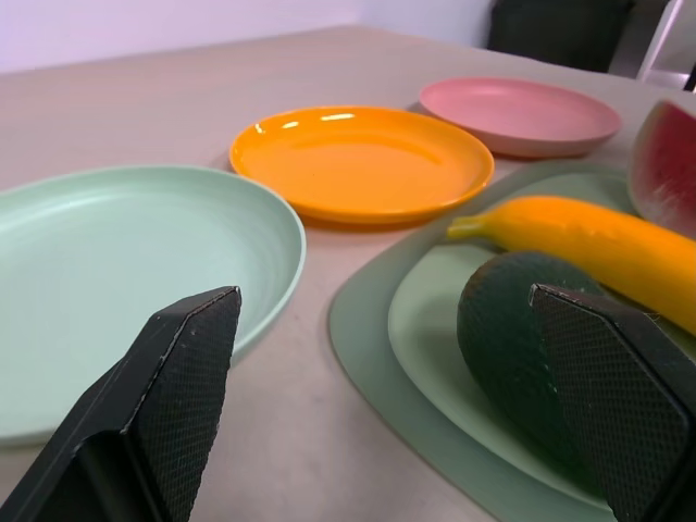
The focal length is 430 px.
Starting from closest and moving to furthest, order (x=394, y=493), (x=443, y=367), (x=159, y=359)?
(x=159, y=359) < (x=394, y=493) < (x=443, y=367)

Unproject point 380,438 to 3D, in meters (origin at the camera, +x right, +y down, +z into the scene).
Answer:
(0.012, 0.062, 0.151)

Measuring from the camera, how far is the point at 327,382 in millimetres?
169

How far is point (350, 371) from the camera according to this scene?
0.172 meters

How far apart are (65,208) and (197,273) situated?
0.358 feet

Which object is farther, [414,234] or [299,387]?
[414,234]

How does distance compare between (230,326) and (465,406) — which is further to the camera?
(465,406)

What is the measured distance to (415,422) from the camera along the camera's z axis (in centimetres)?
15.3

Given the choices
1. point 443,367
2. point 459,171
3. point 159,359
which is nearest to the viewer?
point 159,359

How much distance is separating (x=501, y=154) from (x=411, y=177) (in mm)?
93

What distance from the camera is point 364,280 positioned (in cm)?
21.9

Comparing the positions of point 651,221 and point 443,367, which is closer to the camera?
point 443,367

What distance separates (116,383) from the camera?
0.062 meters

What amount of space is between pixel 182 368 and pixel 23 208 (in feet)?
0.785

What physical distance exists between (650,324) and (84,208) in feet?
0.947

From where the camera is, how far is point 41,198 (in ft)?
0.817

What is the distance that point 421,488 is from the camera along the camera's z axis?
137 mm

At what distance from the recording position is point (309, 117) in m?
0.360

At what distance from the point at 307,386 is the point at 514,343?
0.263 feet

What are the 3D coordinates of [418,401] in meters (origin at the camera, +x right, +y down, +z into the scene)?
(0.026, 0.052, 0.160)

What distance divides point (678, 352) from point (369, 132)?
327mm

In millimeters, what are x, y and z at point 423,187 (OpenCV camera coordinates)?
(51, -51, 290)

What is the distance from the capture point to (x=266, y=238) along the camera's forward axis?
0.722 feet
